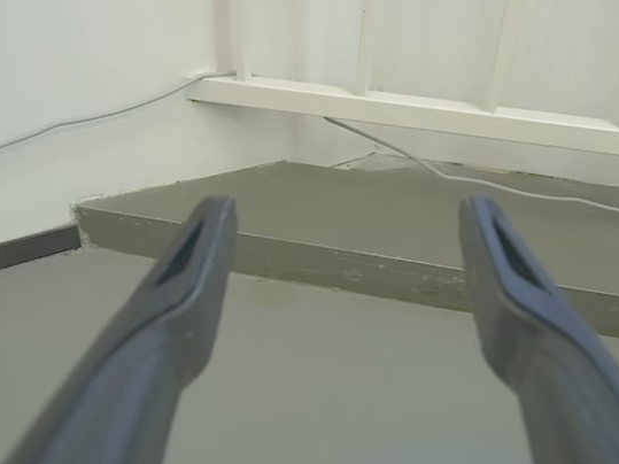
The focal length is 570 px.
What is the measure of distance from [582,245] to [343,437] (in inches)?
18.99

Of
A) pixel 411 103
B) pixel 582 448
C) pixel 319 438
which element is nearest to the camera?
pixel 582 448

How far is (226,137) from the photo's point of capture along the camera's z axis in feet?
3.176

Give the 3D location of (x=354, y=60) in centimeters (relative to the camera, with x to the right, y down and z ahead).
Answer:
(8.5, -32.2, 101.9)

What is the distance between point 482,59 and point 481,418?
0.642 meters

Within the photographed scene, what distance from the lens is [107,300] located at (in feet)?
2.747

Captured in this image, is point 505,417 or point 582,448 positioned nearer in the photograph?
point 582,448

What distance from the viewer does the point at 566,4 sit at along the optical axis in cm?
91.8

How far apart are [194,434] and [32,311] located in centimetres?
32.7

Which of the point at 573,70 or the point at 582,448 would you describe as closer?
the point at 582,448

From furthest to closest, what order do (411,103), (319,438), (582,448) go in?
1. (411,103)
2. (319,438)
3. (582,448)

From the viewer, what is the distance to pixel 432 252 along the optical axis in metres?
0.832

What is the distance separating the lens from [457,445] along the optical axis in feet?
2.153

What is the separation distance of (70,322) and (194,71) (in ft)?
1.356

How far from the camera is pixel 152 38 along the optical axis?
80.6 cm

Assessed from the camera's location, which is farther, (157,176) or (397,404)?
(157,176)

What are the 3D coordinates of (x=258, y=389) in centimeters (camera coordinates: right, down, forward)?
(-6.1, 19.5, 71.8)

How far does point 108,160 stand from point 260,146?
26.5 cm

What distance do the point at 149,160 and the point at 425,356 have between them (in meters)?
0.529

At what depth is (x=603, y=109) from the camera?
999 mm

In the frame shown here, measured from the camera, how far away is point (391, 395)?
2.332ft

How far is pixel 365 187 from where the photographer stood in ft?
3.210

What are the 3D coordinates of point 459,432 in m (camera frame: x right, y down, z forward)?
(0.178, 0.234, 0.669)
